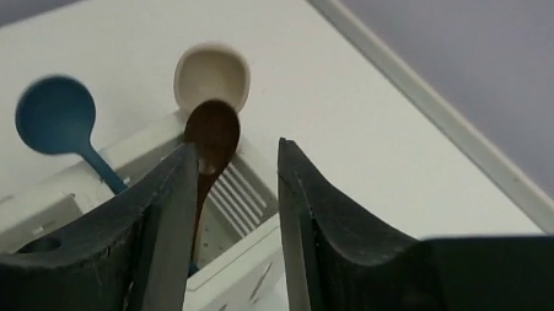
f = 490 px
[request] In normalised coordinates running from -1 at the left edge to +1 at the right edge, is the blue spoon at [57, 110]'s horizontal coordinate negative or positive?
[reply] Negative
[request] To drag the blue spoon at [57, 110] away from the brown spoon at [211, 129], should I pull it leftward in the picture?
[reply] Yes
